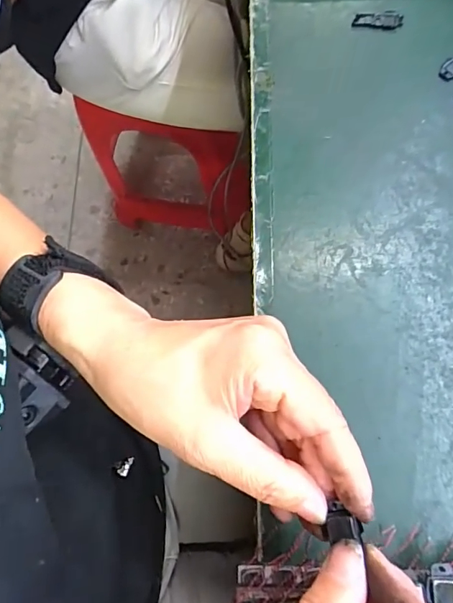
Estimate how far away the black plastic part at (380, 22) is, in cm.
37.2
